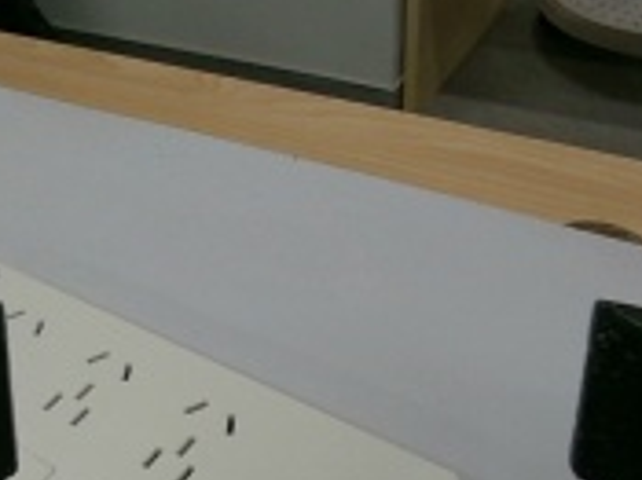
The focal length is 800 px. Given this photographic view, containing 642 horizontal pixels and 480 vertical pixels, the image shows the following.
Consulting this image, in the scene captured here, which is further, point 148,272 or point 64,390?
point 148,272

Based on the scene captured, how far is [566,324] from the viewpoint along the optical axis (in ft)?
1.040

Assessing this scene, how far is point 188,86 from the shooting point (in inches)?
20.88

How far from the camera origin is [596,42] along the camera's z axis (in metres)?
1.776

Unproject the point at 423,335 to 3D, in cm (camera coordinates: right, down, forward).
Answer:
(3.9, 3.7, 31.4)

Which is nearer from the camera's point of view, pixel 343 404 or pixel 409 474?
pixel 409 474

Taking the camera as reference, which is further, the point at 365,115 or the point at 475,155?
the point at 365,115

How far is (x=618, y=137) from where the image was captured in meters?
1.567

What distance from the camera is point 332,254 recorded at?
13.93 inches

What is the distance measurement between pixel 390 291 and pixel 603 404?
0.771 ft

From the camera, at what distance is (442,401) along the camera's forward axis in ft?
0.944

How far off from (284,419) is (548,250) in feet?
0.516

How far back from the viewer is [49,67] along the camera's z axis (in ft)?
1.831

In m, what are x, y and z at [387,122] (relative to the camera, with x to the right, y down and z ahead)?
(0.037, -0.068, 0.484)

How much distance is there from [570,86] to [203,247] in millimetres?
1509

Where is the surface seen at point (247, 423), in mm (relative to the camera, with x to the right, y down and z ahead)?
(-23, 58, 249)

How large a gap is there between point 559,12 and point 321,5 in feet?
1.903

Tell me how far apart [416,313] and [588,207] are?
0.443 feet

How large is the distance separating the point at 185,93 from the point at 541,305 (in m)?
0.289

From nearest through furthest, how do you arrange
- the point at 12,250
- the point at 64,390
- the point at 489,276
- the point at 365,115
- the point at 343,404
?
the point at 64,390, the point at 343,404, the point at 489,276, the point at 12,250, the point at 365,115

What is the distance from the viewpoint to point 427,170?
0.441 metres

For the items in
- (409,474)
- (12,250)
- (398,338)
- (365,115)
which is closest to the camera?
(409,474)

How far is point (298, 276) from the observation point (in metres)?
0.342
